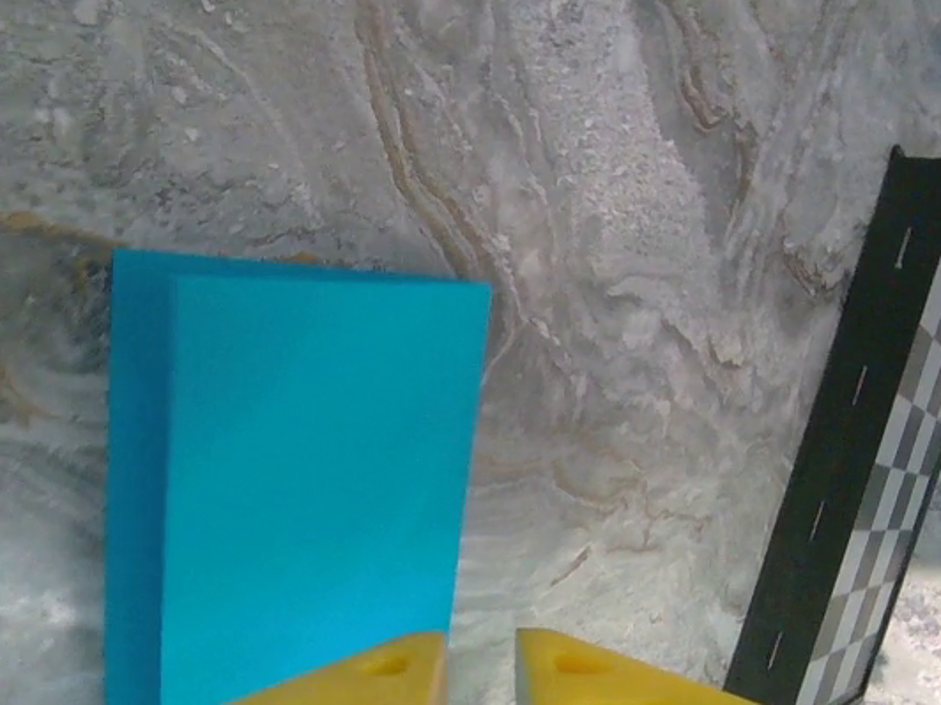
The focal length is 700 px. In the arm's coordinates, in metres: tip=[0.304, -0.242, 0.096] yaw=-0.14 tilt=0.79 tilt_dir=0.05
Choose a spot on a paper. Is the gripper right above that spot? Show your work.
Paper: pixel (308, 493)
Where the gripper would land: (269, 528)
Offset right in the image ≈ 0.009 m
Offset up in the image ≈ 0.003 m
Image right, in the arm's axes = (cos(yaw), sin(yaw)) = (cos(-0.14), sin(-0.14)) = (0.990, -0.140)
Image up, in the arm's axes = (-sin(yaw), cos(yaw)) = (0.140, 0.990)
Move = offset right × image right + offset up × image up = 0.009 × (0.990, -0.140) + 0.003 × (0.140, 0.990) = (0.009, 0.002) m
New position = tip + move = (0.304, -0.242) + (0.009, 0.002) = (0.313, -0.240) m
Distance to move = √(0.009² + 0.002²) = 0.009 m
Lined up (within 0.02 m)? 0.009 < 0.02, so yes
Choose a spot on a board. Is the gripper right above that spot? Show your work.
Board: pixel (883, 476)
Where the gripper would land: (269, 528)
Offset right in the image ≈ 0.374 m
Offset up in the image ≈ -0.103 m, after correcting for the viewing angle (in raw pixels, the point is above the landing spot)
Image right, in the arm's axes = (cos(yaw), sin(yaw)) = (cos(-0.14), sin(-0.14)) = (0.990, -0.140)
Image up, in the arm's axes = (-sin(yaw), cos(yaw)) = (0.140, 0.990)
Move = offset right × image right + offset up × image up = 0.374 × (0.990, -0.140) + (-0.103) × (0.140, 0.990) = (0.356, -0.154) m
New position = tip + move = (0.304, -0.242) + (0.356, -0.154) = (0.660, -0.396) m
Distance to move = √(0.356² + (-0.154)²) = 0.388 m
Lined up (within 0.02 m)? 0.388 ≥ 0.02, so no
